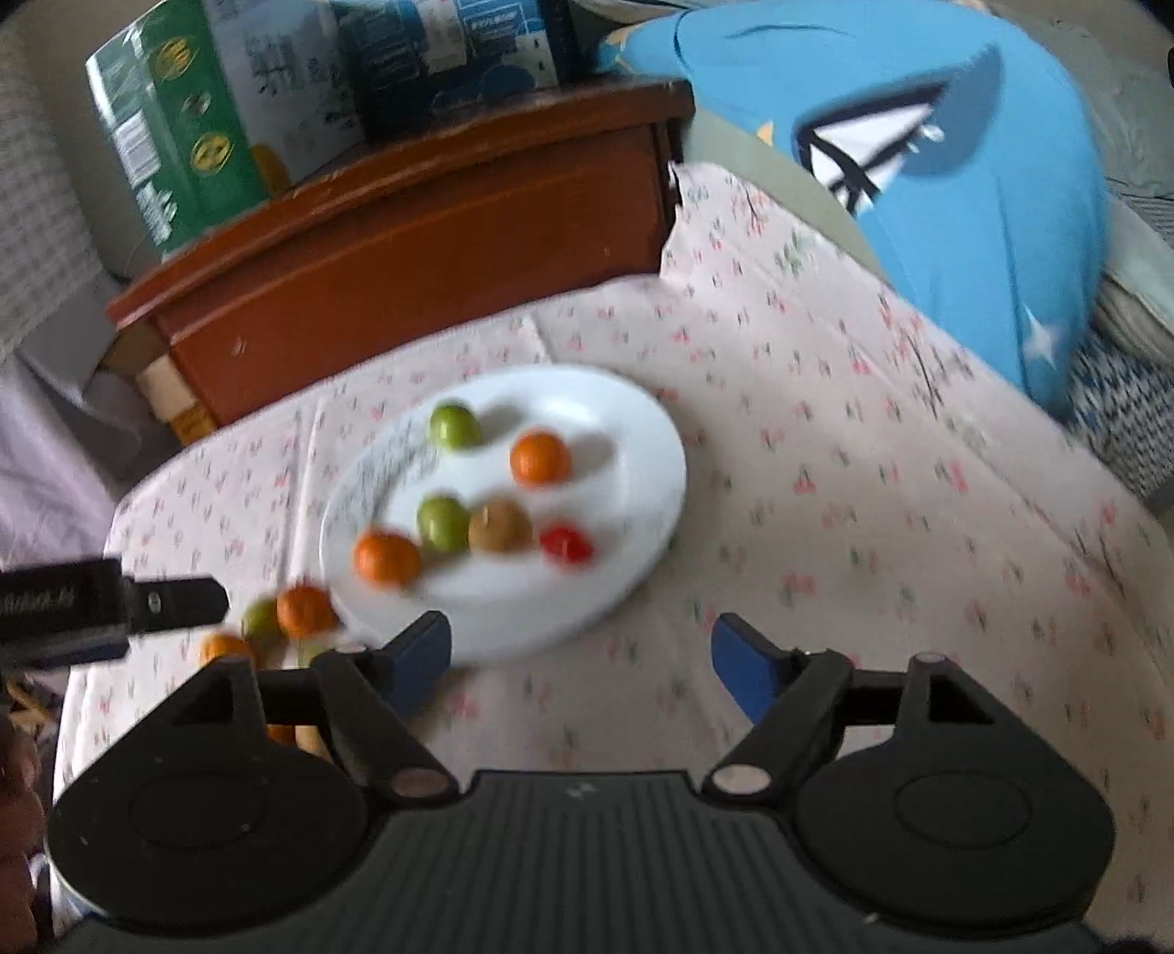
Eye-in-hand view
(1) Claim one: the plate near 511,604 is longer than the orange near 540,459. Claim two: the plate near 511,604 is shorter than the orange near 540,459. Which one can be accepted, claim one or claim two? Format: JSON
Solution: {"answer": "claim one"}
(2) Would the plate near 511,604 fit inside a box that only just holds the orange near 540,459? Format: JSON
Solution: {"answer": "no"}
